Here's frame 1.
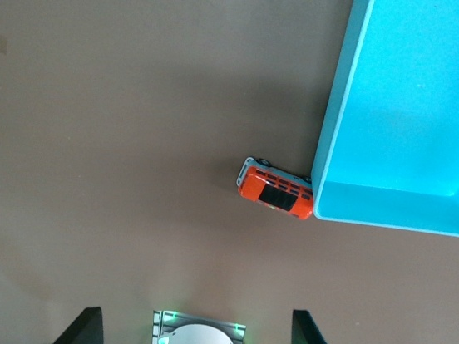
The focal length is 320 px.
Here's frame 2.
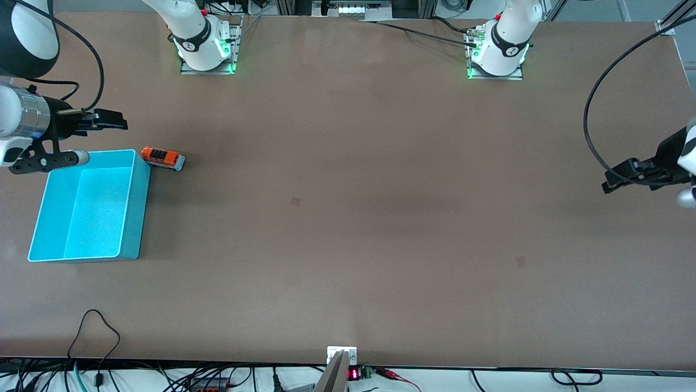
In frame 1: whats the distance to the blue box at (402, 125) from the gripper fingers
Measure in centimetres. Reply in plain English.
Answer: Distance from the fingertips to the blue box at (402, 125): 41.1 centimeters.
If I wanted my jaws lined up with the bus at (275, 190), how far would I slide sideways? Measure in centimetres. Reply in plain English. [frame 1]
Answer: The side offset from the fingertips to the bus at (275, 190) works out to 8.8 centimeters to the right.
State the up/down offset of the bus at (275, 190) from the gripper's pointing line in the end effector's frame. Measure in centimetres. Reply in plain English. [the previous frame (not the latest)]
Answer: The vertical component of the bus at (275, 190)'s offset from the gripper axis, in the wrist image, is 4.1 centimeters up.
